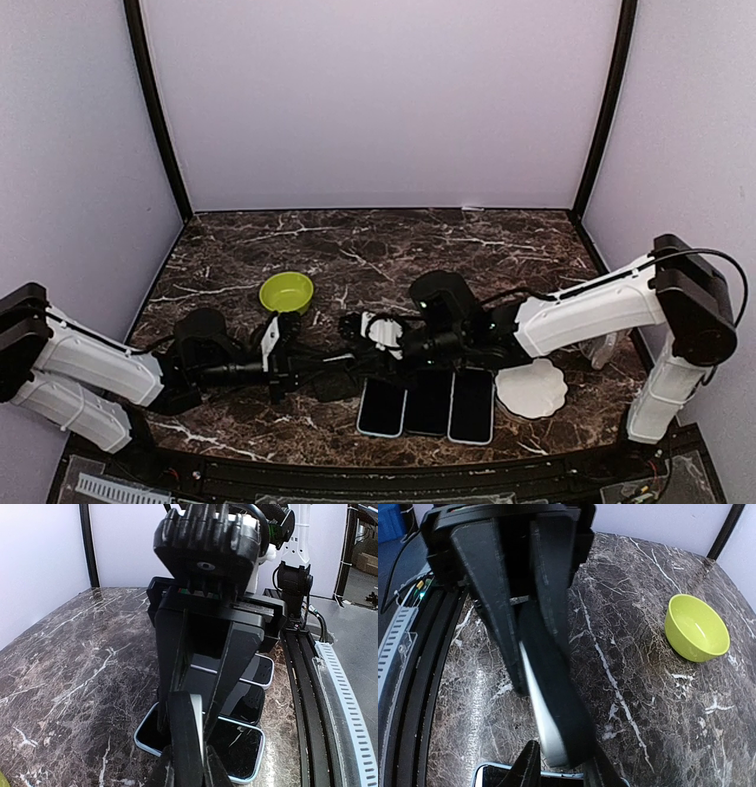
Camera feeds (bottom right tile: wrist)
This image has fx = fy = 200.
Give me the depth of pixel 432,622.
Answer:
It's about 26 cm away.
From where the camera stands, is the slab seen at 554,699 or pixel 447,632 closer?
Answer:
The slab seen at 554,699, by the look of it.
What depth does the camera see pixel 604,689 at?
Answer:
Somewhere near 23 cm.
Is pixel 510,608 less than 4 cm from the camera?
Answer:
No
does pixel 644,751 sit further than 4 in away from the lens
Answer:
Yes
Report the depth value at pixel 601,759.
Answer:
The camera is 7 cm from pixel 601,759.
